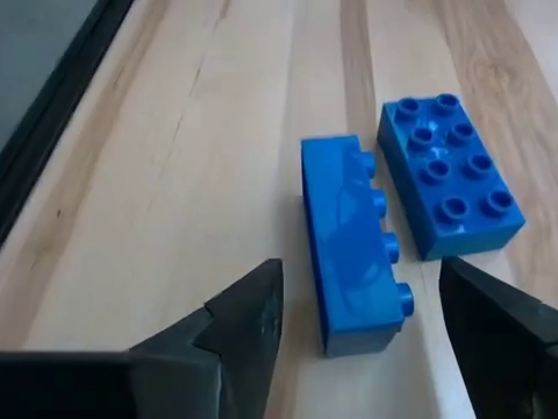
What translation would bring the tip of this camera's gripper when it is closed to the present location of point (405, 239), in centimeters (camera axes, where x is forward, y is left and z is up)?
(2.8, -2.4, 0.8)

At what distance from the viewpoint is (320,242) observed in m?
0.103

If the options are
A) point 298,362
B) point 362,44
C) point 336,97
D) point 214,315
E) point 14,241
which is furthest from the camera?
point 362,44

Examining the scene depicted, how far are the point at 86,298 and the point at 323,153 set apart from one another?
0.094 meters

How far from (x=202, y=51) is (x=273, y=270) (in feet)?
0.499

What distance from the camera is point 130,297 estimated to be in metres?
0.133

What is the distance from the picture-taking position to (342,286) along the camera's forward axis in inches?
3.78

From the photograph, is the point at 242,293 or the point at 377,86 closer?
the point at 242,293

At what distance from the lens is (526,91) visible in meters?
0.174

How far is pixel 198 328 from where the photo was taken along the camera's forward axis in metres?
0.068

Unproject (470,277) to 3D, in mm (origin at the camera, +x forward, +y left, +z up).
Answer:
(83, -45, -16)

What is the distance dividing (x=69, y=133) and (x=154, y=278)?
0.285 ft

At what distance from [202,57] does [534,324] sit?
0.633 feet

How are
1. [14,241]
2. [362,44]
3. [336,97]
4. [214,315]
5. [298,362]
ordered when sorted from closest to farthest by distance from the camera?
1. [214,315]
2. [298,362]
3. [14,241]
4. [336,97]
5. [362,44]

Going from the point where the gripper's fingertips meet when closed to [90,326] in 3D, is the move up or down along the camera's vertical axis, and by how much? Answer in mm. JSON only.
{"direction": "down", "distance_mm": 19}

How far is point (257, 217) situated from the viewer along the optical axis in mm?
146

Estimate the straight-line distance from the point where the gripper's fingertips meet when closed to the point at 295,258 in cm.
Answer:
3.3

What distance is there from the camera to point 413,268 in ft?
0.424

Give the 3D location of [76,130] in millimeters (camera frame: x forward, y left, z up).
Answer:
(178, 90, 35)

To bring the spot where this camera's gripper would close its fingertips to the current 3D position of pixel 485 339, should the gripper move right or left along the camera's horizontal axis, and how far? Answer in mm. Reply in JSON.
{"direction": "right", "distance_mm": 19}

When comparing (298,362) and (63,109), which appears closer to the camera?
(298,362)

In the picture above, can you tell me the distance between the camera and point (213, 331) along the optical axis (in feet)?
0.220

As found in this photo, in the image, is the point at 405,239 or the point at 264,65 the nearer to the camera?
the point at 405,239

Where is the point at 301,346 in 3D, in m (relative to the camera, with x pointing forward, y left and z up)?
(0.119, -0.007, -0.043)

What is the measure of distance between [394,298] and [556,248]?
0.081m

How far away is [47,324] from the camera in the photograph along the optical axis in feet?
0.429
